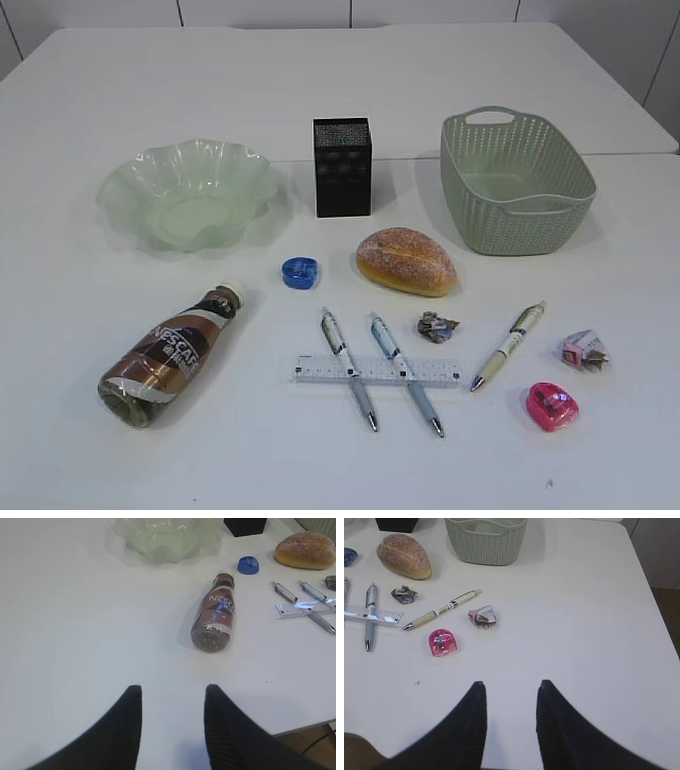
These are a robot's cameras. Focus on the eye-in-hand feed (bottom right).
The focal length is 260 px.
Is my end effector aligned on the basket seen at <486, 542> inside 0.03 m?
no

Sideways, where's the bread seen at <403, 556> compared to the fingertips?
left by 0.175 m

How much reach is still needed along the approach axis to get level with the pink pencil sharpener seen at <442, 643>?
0.240 m

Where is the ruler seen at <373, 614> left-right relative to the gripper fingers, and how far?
left by 0.211 m

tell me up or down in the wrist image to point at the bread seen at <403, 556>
up

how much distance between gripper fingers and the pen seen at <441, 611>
0.334 m

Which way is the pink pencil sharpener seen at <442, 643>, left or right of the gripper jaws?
left

